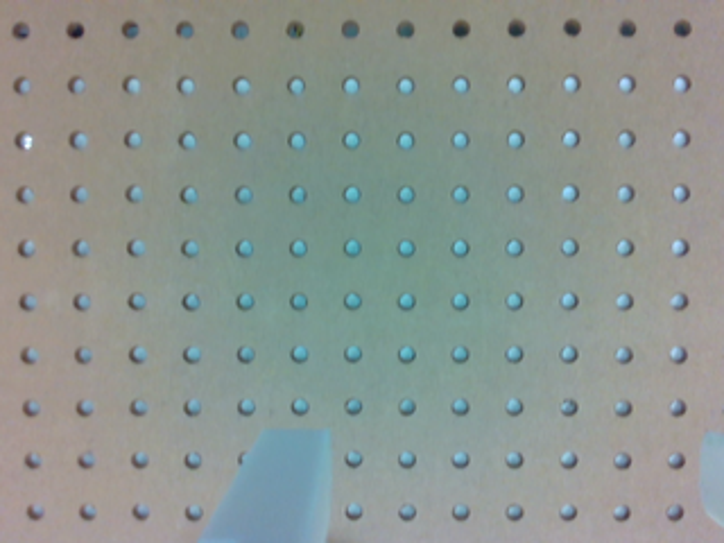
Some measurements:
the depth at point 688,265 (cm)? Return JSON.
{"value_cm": 31.9}
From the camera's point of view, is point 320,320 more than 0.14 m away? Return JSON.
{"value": true}
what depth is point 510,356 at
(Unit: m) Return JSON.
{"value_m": 0.322}
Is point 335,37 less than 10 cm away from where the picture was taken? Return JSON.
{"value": false}
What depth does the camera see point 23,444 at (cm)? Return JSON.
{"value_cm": 32.6}
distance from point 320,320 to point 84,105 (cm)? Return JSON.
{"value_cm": 14.6}
